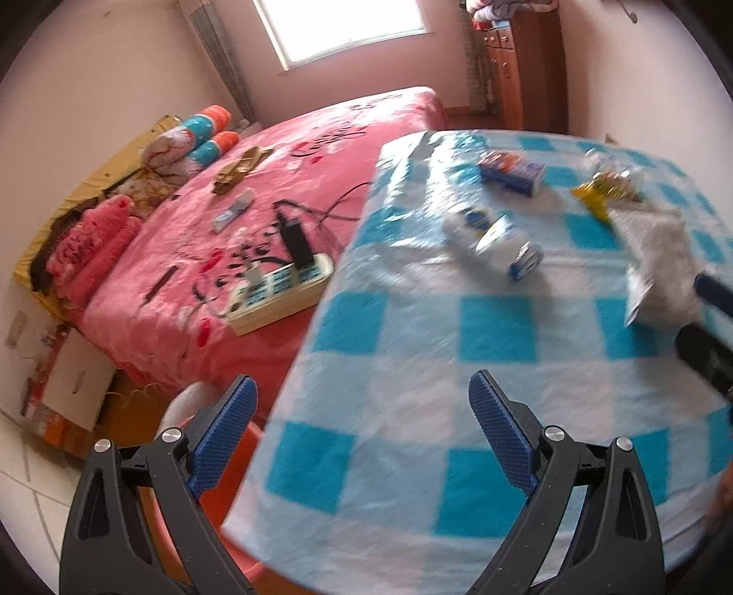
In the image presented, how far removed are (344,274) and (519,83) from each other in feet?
5.259

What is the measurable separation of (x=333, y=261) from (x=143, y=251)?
1.112 meters

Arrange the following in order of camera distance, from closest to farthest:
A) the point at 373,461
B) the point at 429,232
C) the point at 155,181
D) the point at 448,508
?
the point at 448,508 → the point at 373,461 → the point at 429,232 → the point at 155,181

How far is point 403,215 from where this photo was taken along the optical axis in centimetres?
27.7

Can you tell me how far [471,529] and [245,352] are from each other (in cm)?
35.3

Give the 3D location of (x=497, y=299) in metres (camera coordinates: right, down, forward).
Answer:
(0.101, 0.000, 0.193)

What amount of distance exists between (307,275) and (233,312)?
12.1 centimetres

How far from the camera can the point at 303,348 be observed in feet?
0.749

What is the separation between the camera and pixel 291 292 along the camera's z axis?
1.222 feet

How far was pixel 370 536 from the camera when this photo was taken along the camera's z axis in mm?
117

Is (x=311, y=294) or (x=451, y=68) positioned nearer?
(x=311, y=294)

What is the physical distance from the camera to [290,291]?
37.4 centimetres

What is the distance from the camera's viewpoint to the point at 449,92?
6.349ft

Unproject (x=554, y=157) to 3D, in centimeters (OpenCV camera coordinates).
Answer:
(27.7, -20.4, 29.6)

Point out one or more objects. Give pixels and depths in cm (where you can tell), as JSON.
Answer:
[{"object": "orange bin", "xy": [246, 564]}, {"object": "bed", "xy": [275, 220]}, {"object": "power strip", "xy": [279, 293], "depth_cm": 37.5}]

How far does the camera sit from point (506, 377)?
157 millimetres

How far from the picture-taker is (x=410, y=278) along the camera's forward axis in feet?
0.743

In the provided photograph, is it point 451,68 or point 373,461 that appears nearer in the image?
point 373,461
